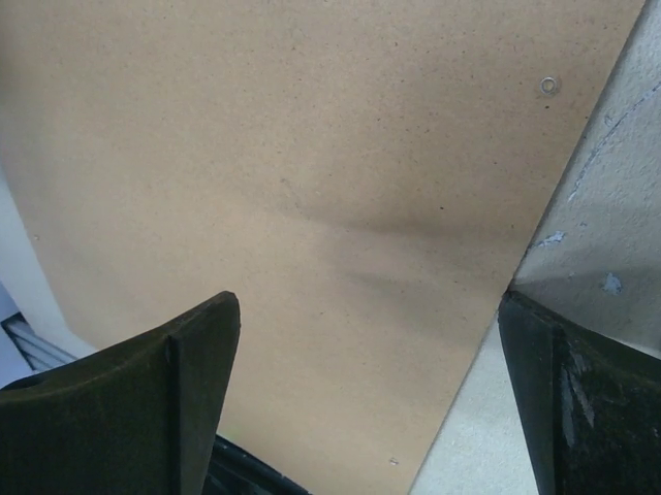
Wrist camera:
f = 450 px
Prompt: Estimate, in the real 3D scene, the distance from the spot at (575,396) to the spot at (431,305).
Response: 79 mm

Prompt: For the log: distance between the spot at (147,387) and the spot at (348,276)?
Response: 101 mm

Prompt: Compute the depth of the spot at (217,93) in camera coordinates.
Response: 168 mm

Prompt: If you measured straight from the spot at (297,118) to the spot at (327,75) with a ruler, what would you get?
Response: 20 mm

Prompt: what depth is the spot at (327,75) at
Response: 139 mm

